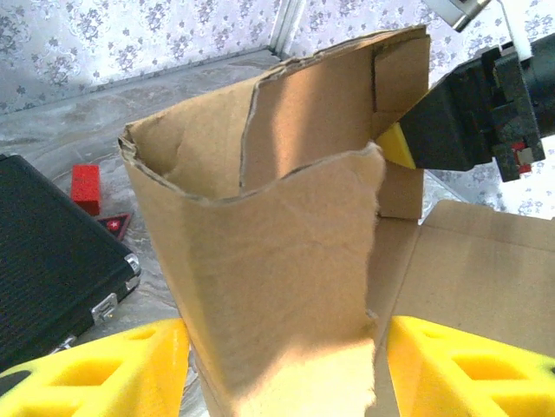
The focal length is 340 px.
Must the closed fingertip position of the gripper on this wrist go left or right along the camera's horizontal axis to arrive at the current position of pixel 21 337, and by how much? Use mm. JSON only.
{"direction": "left", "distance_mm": 214}

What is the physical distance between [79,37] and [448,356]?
0.630 meters

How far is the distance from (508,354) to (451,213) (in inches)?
9.03

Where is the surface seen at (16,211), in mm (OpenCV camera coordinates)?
(-264, 2, 335)

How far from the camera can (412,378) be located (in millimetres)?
77

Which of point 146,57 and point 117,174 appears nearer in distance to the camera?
point 117,174

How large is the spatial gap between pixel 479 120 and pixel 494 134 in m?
0.012

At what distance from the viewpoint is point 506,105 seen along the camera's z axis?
17.6 cm

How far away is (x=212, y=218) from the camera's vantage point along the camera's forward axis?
2.37 inches

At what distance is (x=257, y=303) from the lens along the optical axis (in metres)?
0.071

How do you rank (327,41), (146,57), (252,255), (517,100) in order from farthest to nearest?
(327,41) → (146,57) → (517,100) → (252,255)

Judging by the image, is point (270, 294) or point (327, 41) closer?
point (270, 294)

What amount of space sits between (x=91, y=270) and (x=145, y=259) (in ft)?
0.307

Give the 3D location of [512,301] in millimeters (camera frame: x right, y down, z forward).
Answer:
(144, 57, 210)

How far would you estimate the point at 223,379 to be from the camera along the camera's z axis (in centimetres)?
7.6

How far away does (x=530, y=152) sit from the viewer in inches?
7.16

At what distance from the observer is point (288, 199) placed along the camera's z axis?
0.065 m

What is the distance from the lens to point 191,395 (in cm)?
34.2

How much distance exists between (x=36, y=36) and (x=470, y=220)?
0.585 meters

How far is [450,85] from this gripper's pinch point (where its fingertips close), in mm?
183

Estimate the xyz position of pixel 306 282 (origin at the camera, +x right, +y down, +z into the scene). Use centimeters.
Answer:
(0.5, 1.6, 7.5)

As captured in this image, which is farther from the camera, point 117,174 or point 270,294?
point 117,174

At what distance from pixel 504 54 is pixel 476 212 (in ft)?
0.413

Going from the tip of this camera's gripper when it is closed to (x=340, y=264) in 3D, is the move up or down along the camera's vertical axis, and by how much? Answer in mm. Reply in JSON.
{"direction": "up", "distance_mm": 23}

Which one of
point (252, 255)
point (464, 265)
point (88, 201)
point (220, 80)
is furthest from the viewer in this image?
point (220, 80)

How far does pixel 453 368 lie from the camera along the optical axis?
6.3 cm

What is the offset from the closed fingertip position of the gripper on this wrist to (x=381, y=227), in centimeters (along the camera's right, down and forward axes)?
(7.8, -2.1, 17.7)
